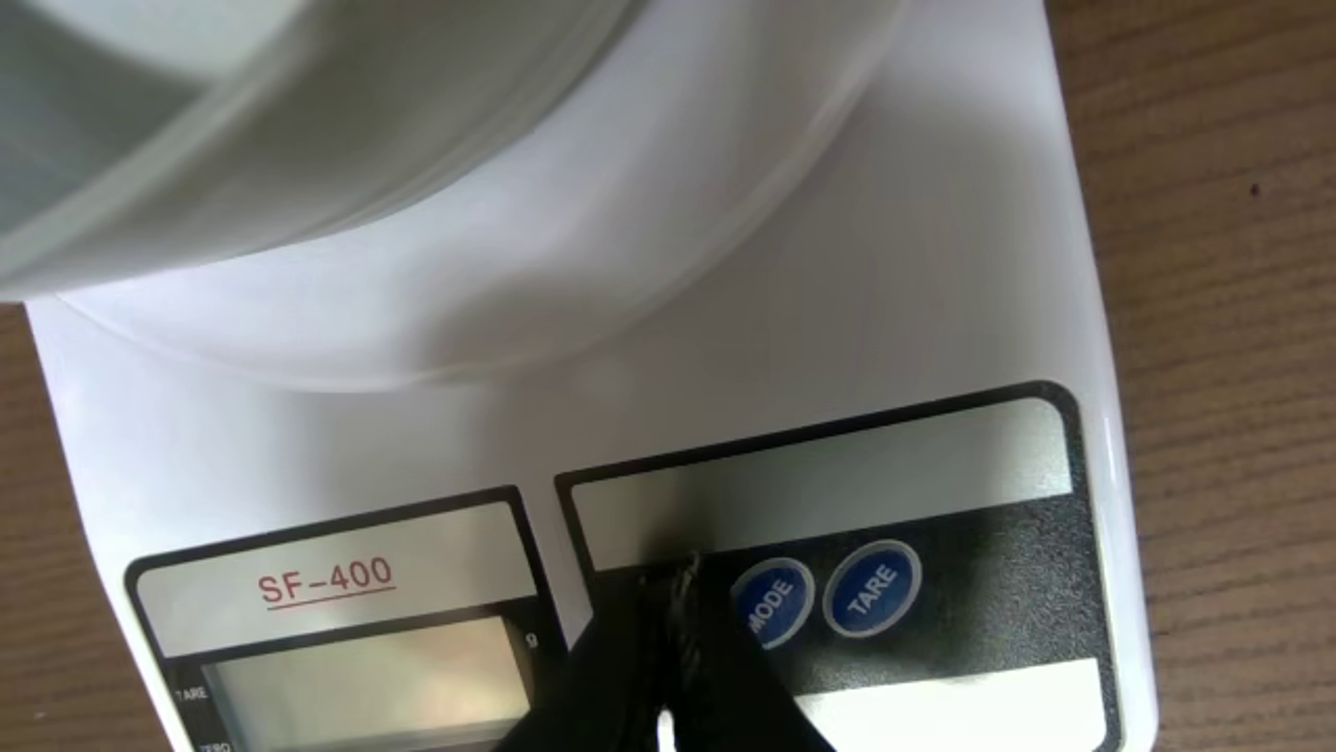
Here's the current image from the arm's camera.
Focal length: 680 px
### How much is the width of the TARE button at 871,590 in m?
0.015 meters

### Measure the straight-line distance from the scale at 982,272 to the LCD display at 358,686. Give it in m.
0.109 meters

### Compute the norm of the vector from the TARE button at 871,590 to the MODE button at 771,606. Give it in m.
0.014 meters

